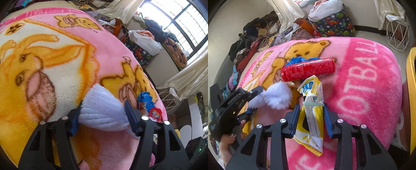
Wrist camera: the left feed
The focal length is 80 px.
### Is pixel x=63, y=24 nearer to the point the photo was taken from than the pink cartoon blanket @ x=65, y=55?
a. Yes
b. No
b.

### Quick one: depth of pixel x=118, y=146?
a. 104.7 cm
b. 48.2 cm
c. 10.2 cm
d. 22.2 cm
c.

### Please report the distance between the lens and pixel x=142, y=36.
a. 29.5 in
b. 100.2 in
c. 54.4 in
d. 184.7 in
a.

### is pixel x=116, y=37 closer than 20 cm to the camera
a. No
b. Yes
a.

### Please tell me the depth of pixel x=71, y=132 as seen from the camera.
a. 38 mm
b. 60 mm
b.

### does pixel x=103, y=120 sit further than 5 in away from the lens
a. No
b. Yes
a.

